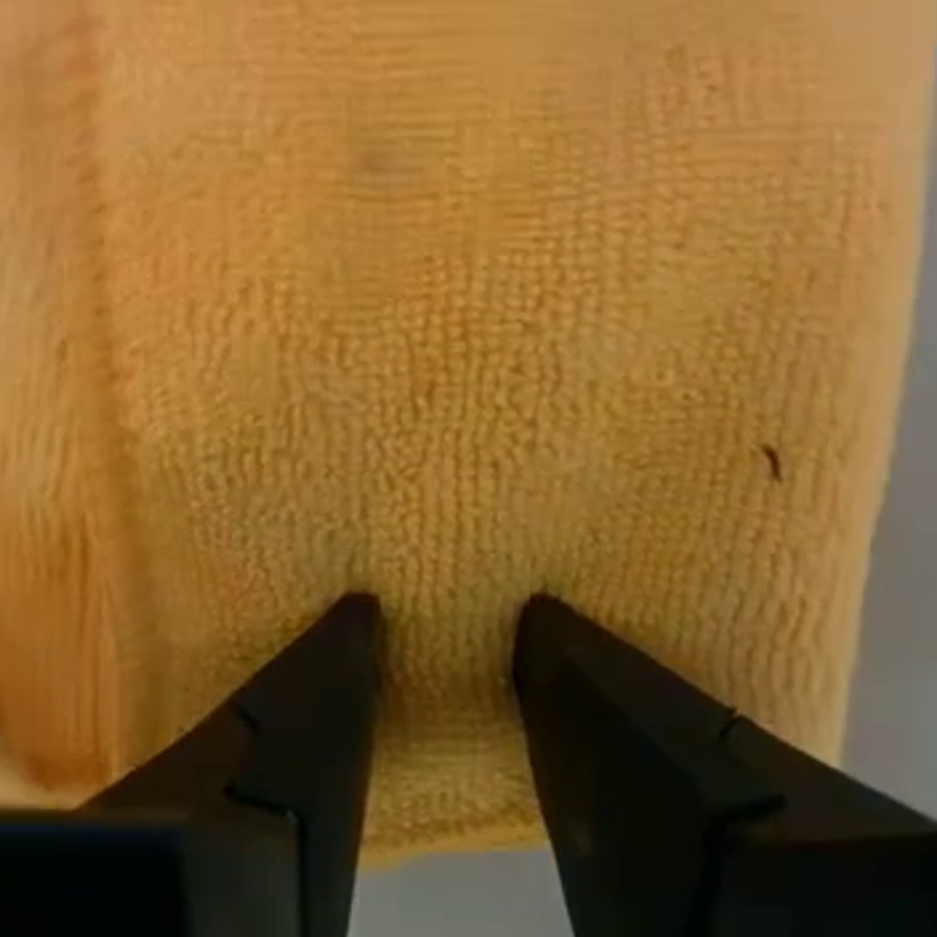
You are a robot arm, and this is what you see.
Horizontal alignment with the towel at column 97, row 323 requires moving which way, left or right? Left, I think.
